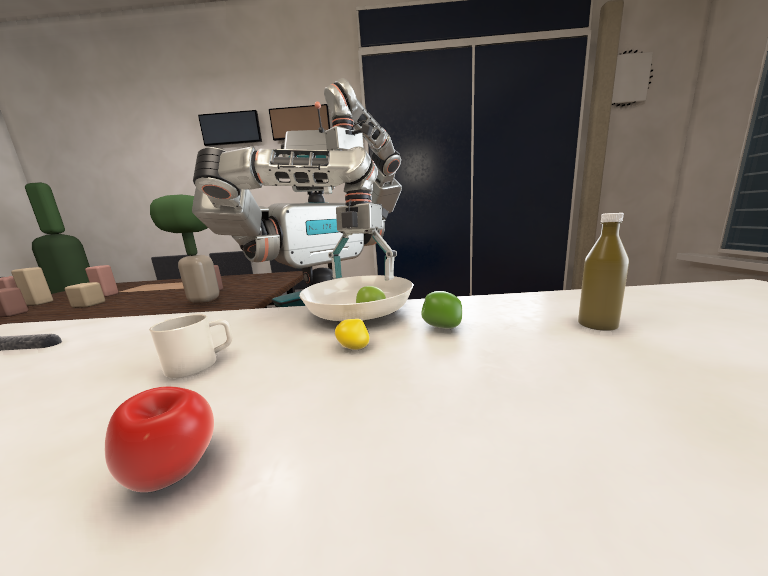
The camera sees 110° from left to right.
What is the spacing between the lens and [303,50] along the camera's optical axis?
8.397ft

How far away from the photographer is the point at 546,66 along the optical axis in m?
2.50

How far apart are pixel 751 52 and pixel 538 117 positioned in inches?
61.20

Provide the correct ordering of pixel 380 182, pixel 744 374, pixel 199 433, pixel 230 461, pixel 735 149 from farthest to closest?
1. pixel 735 149
2. pixel 380 182
3. pixel 744 374
4. pixel 230 461
5. pixel 199 433

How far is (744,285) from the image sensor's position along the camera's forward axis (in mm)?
798

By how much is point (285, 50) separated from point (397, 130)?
1.27 m

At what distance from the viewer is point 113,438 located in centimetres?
25.5

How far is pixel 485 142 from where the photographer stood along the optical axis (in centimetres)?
266.7

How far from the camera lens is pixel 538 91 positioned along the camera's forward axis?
2554 millimetres

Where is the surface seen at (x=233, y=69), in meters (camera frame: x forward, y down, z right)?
(2.606, -2.095, -1.443)

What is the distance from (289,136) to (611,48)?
3.10 meters

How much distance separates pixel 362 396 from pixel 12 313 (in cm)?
247.3

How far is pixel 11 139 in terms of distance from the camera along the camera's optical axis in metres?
2.79

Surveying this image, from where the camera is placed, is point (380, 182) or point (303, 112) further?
point (303, 112)

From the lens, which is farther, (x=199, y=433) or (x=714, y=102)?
(x=714, y=102)

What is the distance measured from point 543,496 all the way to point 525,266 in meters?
3.08

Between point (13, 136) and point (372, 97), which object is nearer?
point (372, 97)

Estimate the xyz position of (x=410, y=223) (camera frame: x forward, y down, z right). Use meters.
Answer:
(2.868, -0.680, 0.280)

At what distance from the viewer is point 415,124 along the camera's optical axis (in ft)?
8.65

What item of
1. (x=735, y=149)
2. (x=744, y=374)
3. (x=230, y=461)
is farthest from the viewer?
(x=735, y=149)

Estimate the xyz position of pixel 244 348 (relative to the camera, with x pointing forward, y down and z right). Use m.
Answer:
(0.609, 0.136, -0.313)

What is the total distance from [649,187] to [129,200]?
5481 mm

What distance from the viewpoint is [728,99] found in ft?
7.71
